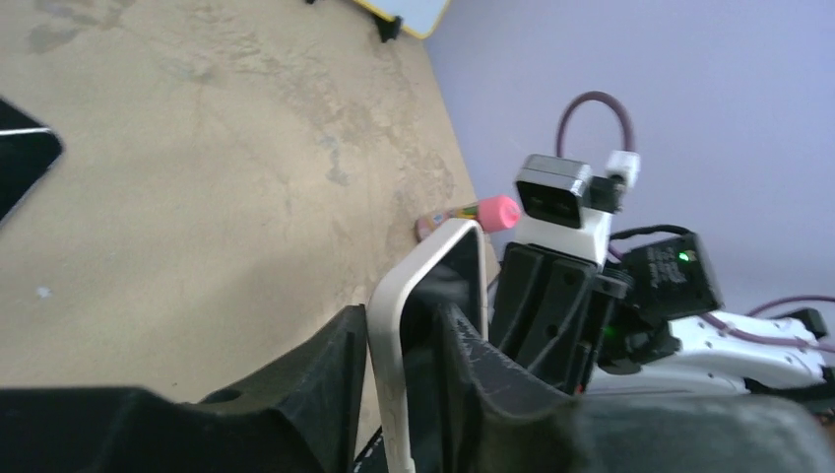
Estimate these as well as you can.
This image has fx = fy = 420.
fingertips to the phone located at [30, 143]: 23.0 cm
